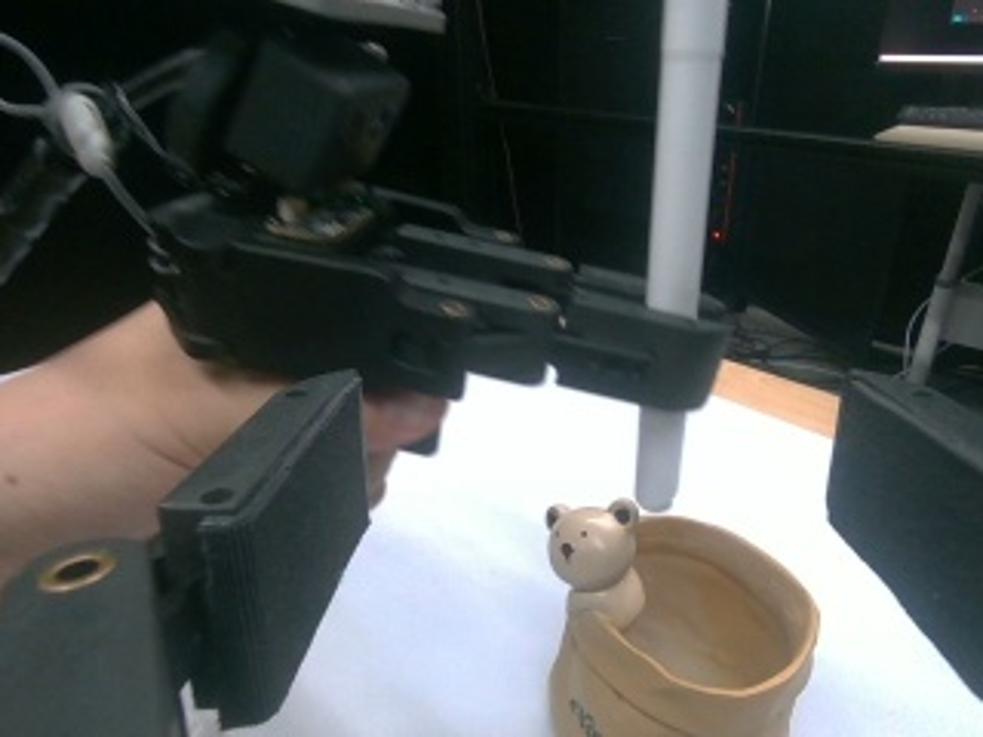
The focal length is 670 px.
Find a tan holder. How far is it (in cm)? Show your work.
Location: (643, 686)
Edge pixels: (566, 626), (818, 626)
Size in the image = 818 - 566 = 252 px
Real size ≈ 7.7 cm
Distance from the camera = focal length * real size / size in the image = 670 * 7.7 / 252 = 20.5 cm
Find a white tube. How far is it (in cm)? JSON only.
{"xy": [671, 256], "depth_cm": 15.8}
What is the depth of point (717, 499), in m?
0.380
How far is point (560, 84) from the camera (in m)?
1.378
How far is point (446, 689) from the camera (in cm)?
26.9
